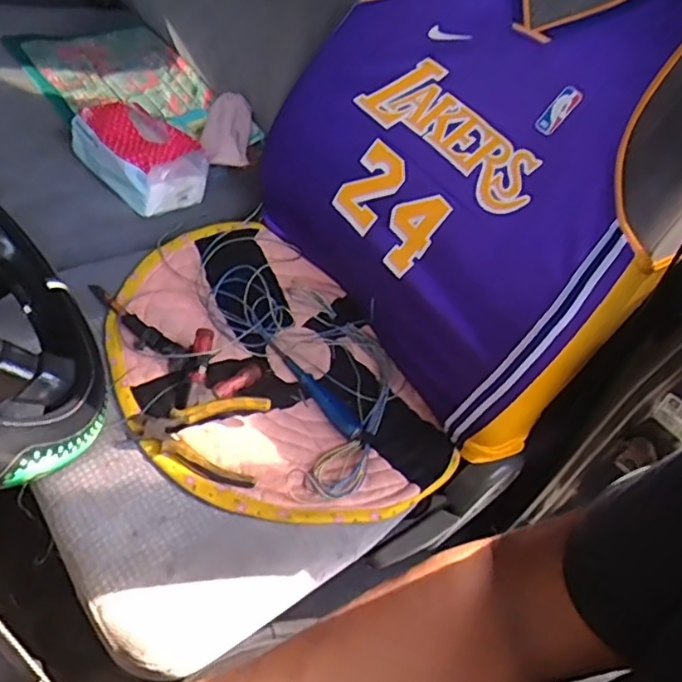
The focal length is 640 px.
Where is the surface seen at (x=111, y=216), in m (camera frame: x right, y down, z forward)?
(-0.338, -0.183, 0.935)

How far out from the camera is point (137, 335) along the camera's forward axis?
0.793 m

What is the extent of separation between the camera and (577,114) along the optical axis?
2.154ft

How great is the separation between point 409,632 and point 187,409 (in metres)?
0.397

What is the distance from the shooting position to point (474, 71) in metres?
0.760

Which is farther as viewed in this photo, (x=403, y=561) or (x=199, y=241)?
(x=199, y=241)

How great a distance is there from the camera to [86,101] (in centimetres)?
112.3

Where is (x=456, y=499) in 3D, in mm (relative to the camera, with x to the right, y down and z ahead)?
(145, 198, 811)

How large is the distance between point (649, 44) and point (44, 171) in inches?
32.52

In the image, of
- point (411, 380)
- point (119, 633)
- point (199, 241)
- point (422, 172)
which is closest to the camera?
point (119, 633)

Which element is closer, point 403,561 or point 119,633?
point 119,633

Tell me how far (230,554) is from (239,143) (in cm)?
66.4

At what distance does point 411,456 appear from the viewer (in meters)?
0.783

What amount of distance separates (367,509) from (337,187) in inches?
15.74

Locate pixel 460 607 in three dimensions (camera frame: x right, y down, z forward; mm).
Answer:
(74, 166, 406)

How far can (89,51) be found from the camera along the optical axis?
126.3 cm

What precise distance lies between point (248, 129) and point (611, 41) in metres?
0.614

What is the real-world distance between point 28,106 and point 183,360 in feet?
2.045

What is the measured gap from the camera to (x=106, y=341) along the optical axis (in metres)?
0.787

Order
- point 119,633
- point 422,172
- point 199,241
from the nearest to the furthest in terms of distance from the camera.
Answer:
point 119,633 < point 422,172 < point 199,241

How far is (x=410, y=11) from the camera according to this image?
2.507 feet

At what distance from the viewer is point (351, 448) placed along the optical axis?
784 mm

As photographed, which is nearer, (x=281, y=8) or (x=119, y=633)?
(x=119, y=633)
